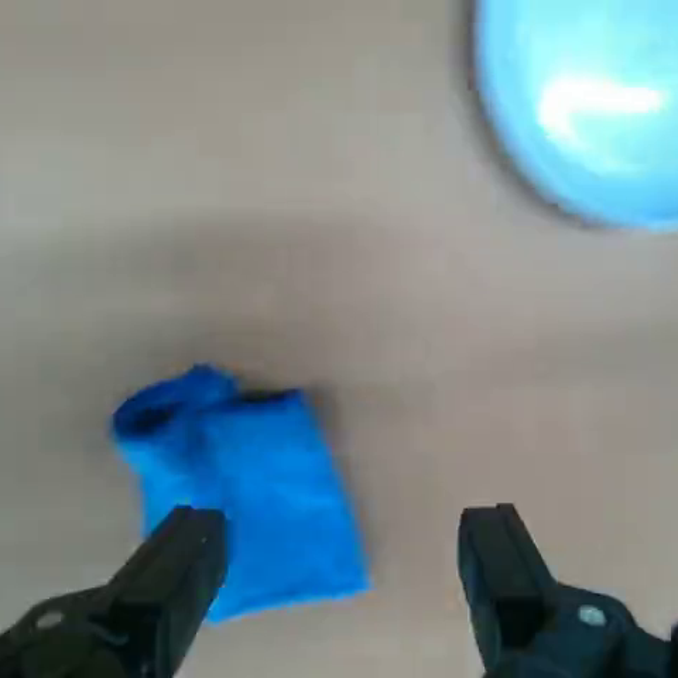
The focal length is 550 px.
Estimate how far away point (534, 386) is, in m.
0.338
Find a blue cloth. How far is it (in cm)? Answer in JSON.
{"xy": [202, 445], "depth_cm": 30.1}
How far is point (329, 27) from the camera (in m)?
0.280
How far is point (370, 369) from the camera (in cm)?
32.9
